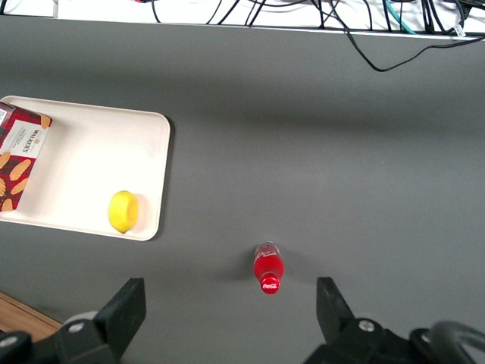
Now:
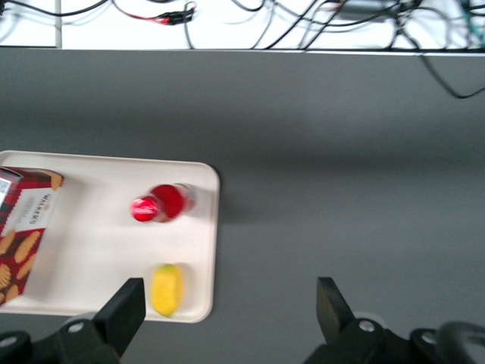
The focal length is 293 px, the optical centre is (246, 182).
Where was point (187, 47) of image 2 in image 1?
[154, 21]
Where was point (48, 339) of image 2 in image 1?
on the gripper
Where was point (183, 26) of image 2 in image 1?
[151, 4]
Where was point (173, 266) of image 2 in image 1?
[130, 193]
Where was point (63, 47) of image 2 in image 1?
[58, 17]
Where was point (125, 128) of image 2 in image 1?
[102, 83]
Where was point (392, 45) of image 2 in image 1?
[324, 25]
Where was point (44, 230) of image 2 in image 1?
[34, 160]
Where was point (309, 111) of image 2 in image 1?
[249, 76]
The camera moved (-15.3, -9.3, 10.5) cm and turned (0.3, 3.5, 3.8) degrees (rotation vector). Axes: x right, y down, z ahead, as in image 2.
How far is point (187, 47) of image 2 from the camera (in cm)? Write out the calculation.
In image 1: (154, 21)
Lens distortion: small
Corrected for the turn = (154, 21) rotated by (-0.3, -3.5, -3.8) degrees = (123, 27)
Parallax in x = 123 - 187 = -64 px
Pixels from centre = 123 - 246 = -123 px
Depth = (focal length · move right - pixels from centre · move ahead) / parallax = (293 · (-15.3) - (-123) · 10.5) / (-64) = (-4482.9 - (-1291.5)) / (-64) = -3191.4 / (-64) = 49.9 cm
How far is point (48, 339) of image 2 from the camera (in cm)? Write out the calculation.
In image 1: it moves with the camera, so can't triangulate
Depth by eye ≈ 9.9 cm
